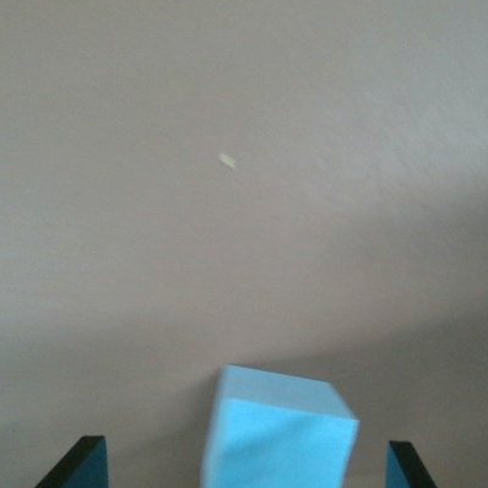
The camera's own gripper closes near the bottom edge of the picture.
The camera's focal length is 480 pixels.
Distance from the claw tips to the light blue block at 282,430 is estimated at 0.035 m.
